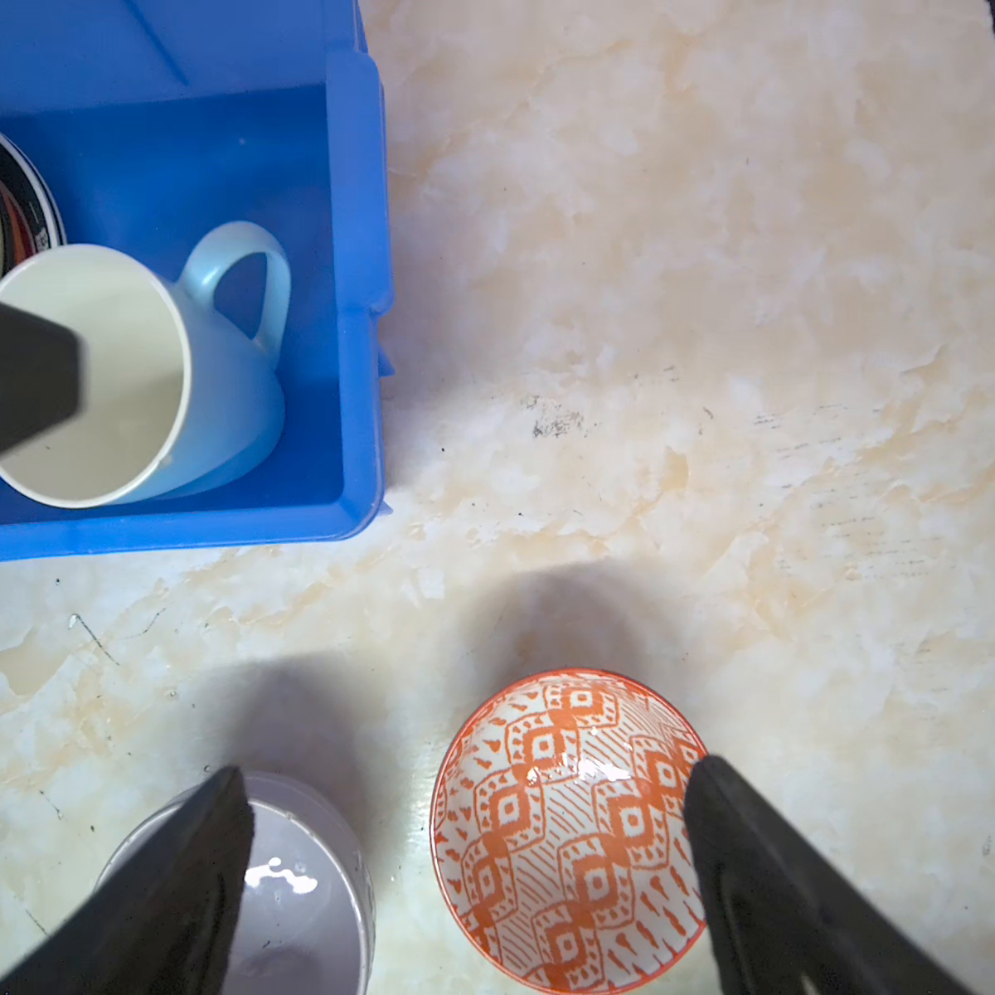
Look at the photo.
Operator: How far is the light-blue mug from the fingertips along the camera's axes (x right, y down, z forward)? Express x, y, z in centimetres as the signed offset from the fingertips to it.
Robot: [-9.5, -6.7, 8.9]
